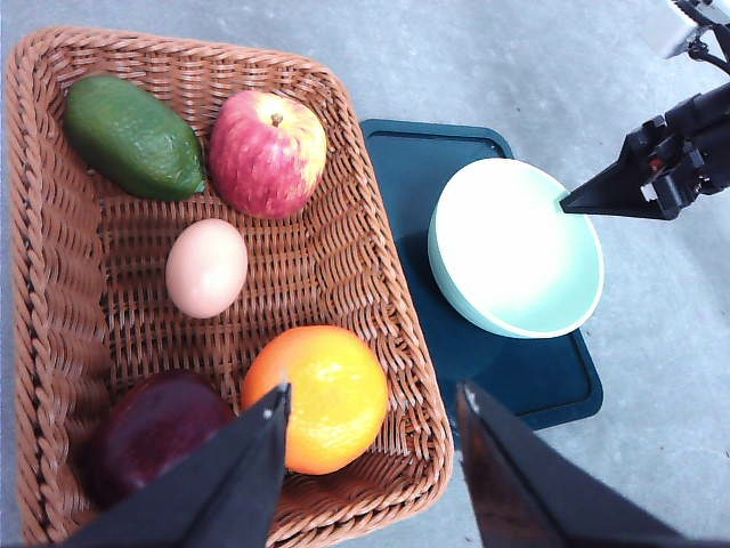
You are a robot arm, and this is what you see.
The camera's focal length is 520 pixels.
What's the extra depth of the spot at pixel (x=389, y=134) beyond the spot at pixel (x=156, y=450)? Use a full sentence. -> The extra depth of the spot at pixel (x=389, y=134) over the spot at pixel (x=156, y=450) is 230 millimeters.
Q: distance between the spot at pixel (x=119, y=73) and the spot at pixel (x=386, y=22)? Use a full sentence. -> Between the spot at pixel (x=119, y=73) and the spot at pixel (x=386, y=22), the distance is 287 millimeters.
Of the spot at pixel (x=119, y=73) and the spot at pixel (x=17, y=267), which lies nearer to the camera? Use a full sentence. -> Of the spot at pixel (x=119, y=73) and the spot at pixel (x=17, y=267), the one in front from the camera's view is the spot at pixel (x=17, y=267).
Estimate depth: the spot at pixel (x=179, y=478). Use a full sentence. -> The distance from the camera to the spot at pixel (x=179, y=478) is 84 millimeters.
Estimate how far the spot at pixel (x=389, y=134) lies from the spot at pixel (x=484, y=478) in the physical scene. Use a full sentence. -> The Euclidean distance from the spot at pixel (x=484, y=478) to the spot at pixel (x=389, y=134) measures 385 millimeters.
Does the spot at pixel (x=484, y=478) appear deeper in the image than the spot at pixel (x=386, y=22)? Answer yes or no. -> No
